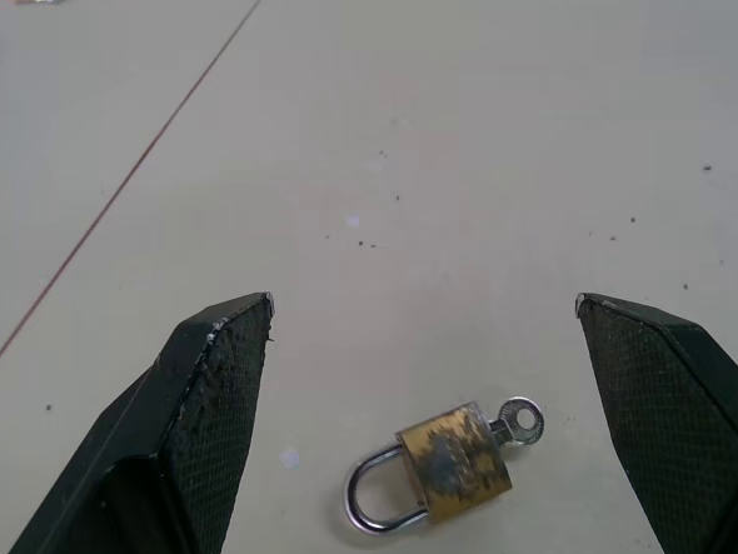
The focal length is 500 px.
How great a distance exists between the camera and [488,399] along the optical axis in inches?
5.27

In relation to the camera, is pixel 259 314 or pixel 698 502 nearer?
pixel 698 502

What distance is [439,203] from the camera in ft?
0.616

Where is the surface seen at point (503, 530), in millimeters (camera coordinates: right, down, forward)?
(31, 59, 114)

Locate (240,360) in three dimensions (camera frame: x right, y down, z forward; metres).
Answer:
(-0.022, 0.014, 0.084)

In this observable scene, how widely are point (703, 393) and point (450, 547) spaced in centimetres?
7.3

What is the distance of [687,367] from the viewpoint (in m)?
0.068

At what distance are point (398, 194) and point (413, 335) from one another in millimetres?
66

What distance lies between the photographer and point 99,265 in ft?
0.567

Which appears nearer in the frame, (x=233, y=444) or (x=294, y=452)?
(x=233, y=444)

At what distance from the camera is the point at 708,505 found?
6.3 centimetres

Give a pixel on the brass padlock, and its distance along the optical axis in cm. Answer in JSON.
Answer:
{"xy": [453, 477], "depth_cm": 12.1}

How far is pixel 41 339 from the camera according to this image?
0.509 ft

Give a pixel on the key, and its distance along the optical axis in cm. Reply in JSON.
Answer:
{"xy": [517, 422], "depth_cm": 12.9}

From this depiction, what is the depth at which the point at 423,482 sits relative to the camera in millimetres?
120

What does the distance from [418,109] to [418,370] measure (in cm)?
13.6

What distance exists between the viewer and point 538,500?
0.117 meters

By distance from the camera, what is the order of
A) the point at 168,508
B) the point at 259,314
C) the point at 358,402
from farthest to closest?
1. the point at 358,402
2. the point at 259,314
3. the point at 168,508

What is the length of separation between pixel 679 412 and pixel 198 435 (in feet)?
0.220
